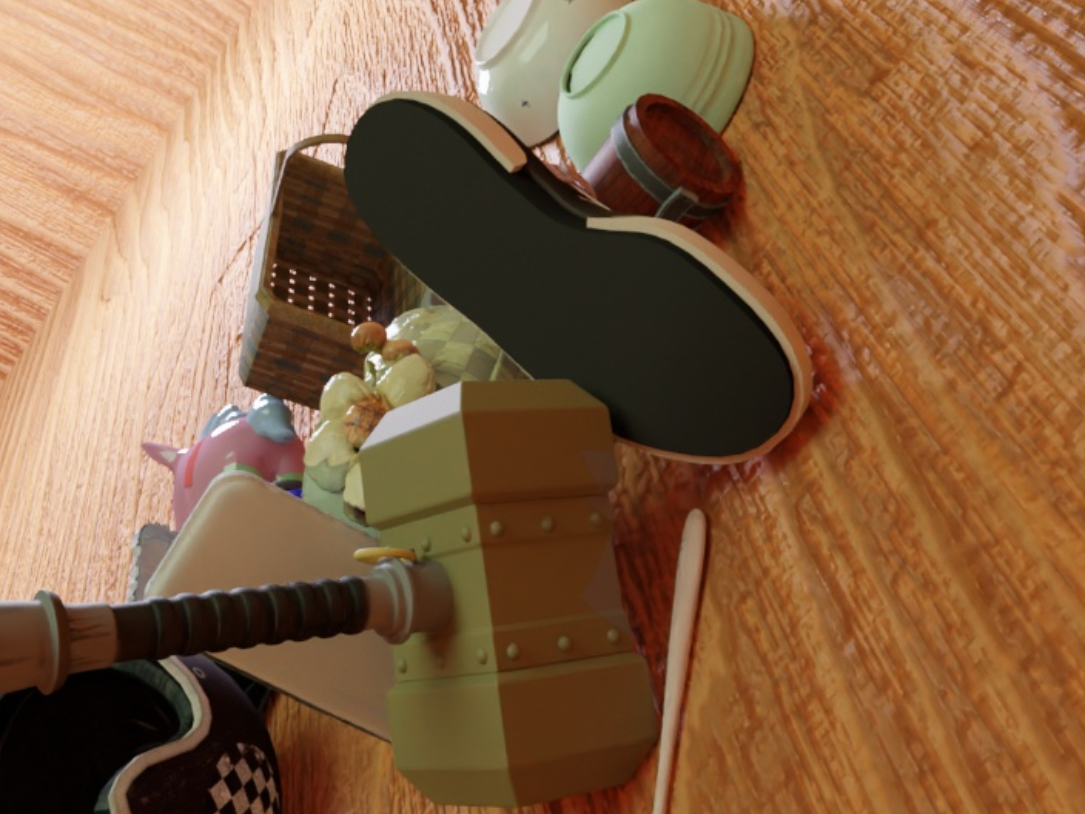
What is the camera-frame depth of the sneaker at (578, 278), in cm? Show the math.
Edge pixels: (353, 124), (793, 429)
Physical span across the view ≈ 28.6 cm
Span in pixels = √((793 − 353)² + (429 − 124)²) = 535 px
Focal length ≈ 1410 px
Depth = focal length × physical span ÷ span in pixels = 1410 × 28.6 ÷ 535 = 75.4 cm
